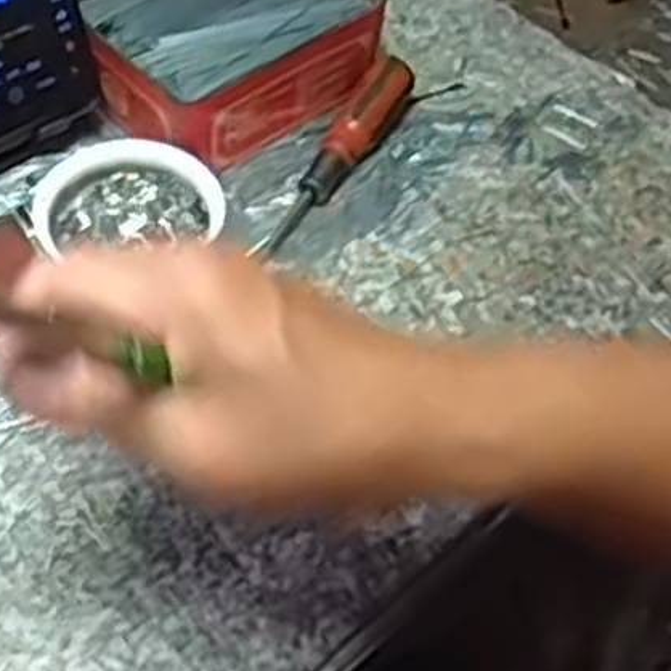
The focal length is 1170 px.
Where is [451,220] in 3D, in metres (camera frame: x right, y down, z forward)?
(0.050, -0.050, 0.505)

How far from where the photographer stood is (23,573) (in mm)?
393

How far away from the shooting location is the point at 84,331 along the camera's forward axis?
0.977 ft

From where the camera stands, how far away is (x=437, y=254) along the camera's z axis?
1.618 ft

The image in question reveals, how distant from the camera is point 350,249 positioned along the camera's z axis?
19.27 inches

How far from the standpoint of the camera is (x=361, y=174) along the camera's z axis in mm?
512

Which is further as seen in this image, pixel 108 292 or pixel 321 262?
pixel 321 262

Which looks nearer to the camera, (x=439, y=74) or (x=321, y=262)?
(x=321, y=262)

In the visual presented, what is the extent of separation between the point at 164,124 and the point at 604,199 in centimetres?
19.7

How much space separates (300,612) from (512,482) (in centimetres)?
11.6

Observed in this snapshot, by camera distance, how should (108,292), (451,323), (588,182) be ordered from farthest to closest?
(588,182), (451,323), (108,292)

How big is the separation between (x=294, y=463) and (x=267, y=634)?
0.118 meters

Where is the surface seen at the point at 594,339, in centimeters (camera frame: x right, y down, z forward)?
(10.4, 0.1, 47.6)

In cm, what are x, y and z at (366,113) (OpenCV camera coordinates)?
(1.4, -9.7, 50.7)

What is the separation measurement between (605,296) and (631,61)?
0.188m

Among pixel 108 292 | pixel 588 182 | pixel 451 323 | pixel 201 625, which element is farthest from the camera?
pixel 588 182

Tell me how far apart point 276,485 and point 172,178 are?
0.217m

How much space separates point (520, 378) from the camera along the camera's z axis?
1.065ft

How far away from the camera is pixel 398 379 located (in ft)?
1.004

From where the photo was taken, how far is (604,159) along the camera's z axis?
1.766ft

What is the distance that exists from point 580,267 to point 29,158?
0.239 metres

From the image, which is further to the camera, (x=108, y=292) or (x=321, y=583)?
(x=321, y=583)

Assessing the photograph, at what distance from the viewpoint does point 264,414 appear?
0.952ft
